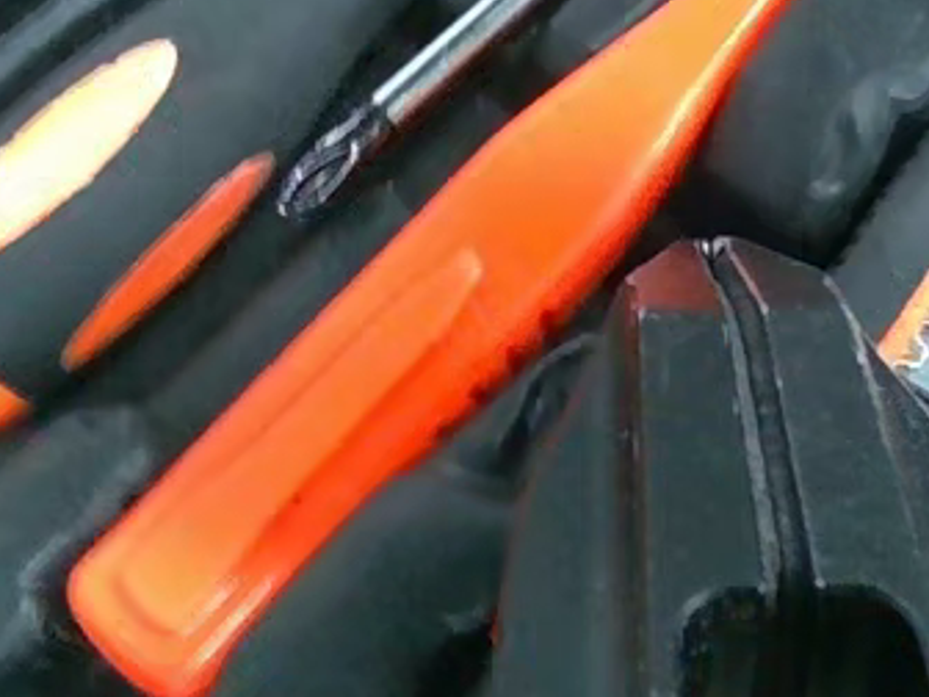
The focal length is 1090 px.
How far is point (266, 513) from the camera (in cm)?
9.2
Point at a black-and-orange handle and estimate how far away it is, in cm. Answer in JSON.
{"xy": [100, 192], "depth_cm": 10.3}
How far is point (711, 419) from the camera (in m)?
0.065
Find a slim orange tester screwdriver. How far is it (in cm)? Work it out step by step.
Pixel: (529, 228)
Opposite edges: (450, 183), (577, 306)
Span in pixels = √((577 − 450)² + (306 − 183)²) = 177 px
True span ≈ 1.7 cm
Depth = focal length × true span / span in pixels = 1090 × 1.7 / 177 = 10.5 cm
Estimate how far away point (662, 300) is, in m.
0.081
